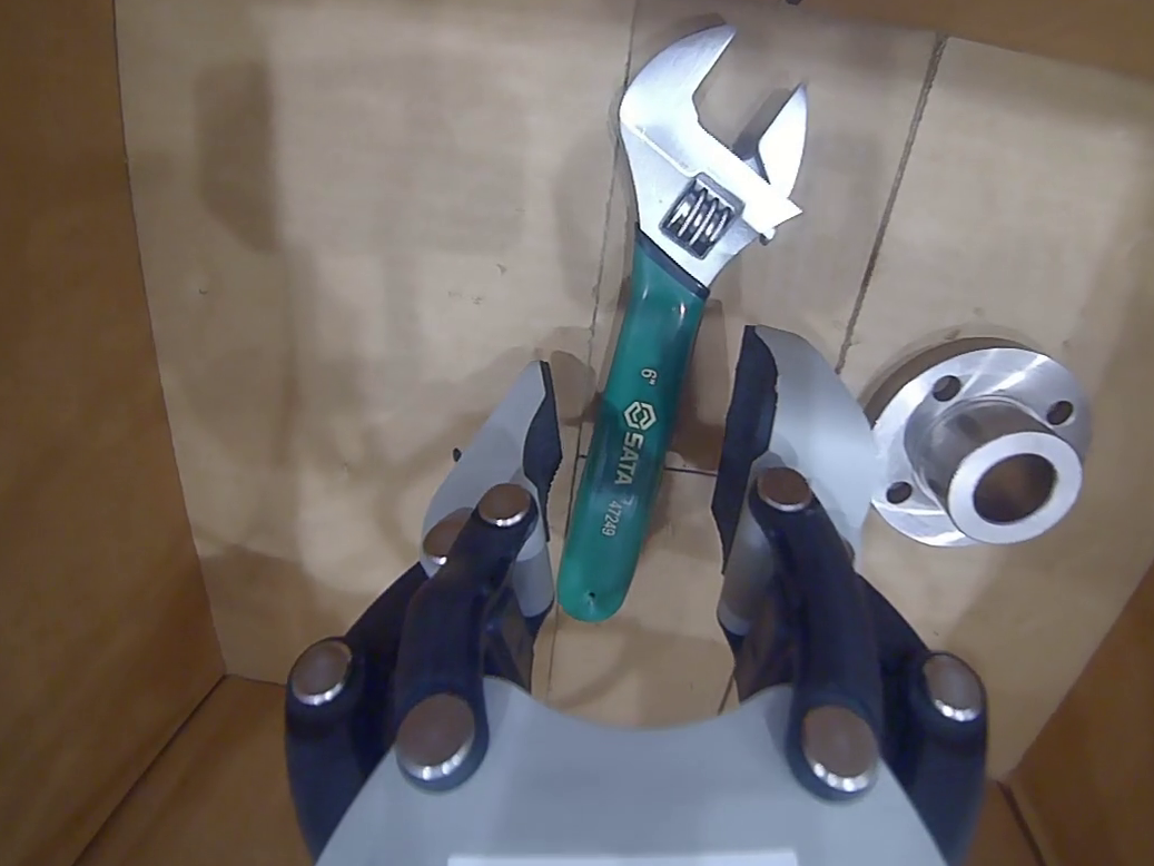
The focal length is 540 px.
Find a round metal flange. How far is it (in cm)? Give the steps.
Pixel: (978, 425)
Edge pixels: (976, 339), (984, 542)
Apparent size = √((984 − 976)² + (542 − 339)²) = 203 px
Physical size ≈ 4.9 cm
Depth = focal length × physical size / apparent size = 540 × 4.9 / 203 = 13.0 cm
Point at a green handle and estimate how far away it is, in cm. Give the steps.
Pixel: (657, 332)
Edge pixels: (596, 426), (668, 443)
Apparent size = √((668 − 596)² + (443 − 426)²) = 74 px
Physical size ≈ 1.9 cm
Depth = focal length × physical size / apparent size = 540 × 1.9 / 74 = 13.9 cm
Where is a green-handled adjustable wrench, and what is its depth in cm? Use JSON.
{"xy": [707, 197], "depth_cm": 11.4}
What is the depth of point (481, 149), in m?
0.121
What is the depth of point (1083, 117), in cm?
11.6
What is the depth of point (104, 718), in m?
0.130
